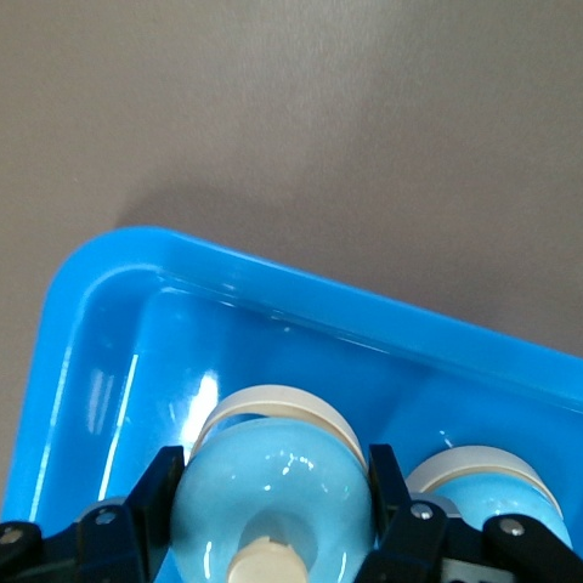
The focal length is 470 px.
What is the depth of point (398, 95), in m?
0.166
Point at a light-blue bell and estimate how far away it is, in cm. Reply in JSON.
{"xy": [269, 485], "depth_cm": 11.4}
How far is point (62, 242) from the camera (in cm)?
18.0
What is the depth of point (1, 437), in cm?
19.7
